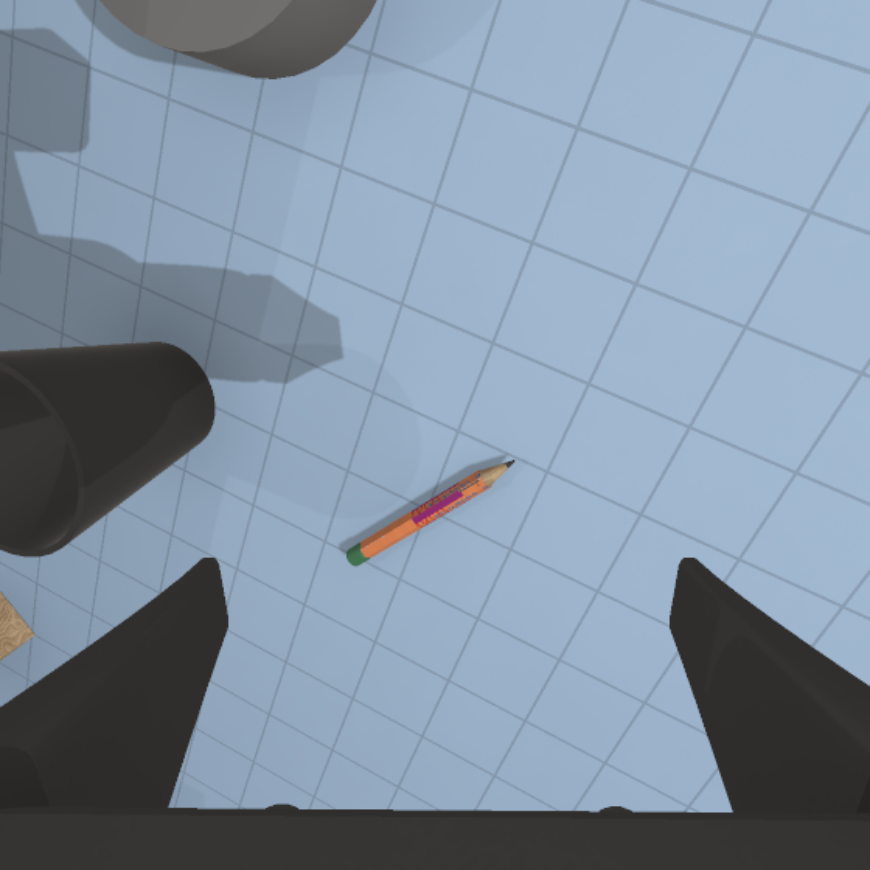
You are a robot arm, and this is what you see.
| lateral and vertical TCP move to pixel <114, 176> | left 16.0cm; up 7.2cm |
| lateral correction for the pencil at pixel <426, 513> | left 0.9cm |
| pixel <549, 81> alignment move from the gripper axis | right 3.8cm; up 10.6cm |
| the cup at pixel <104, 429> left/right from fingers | left 13.4cm |
